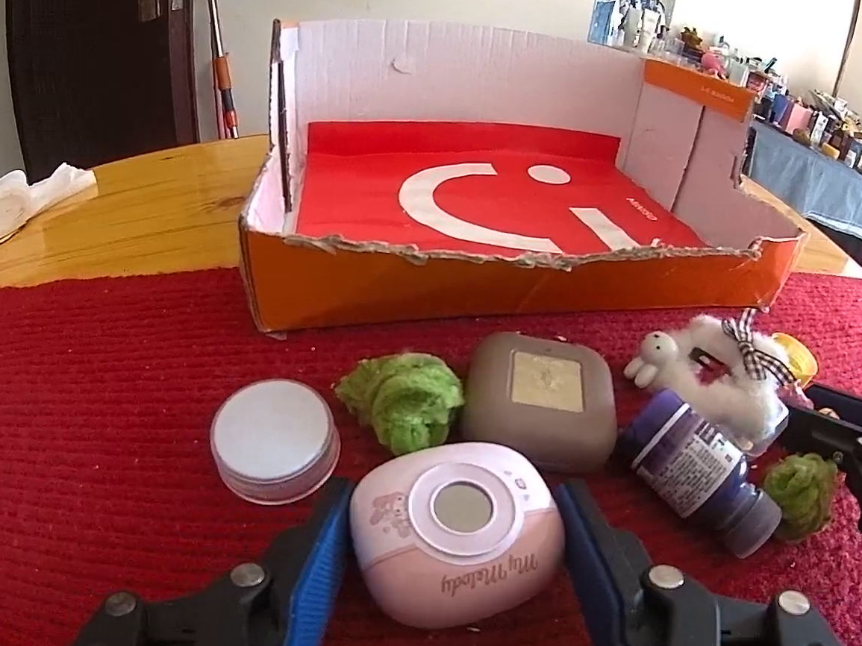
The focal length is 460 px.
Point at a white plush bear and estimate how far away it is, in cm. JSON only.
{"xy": [732, 378], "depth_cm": 14.1}
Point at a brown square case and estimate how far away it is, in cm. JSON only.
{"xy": [542, 400], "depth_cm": 13.3}
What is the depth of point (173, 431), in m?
0.131
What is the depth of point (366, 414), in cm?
13.5
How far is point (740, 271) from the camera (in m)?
0.183
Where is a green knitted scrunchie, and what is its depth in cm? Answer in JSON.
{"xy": [400, 400], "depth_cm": 12.3}
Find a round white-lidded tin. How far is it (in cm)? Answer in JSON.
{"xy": [275, 441], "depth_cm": 12.1}
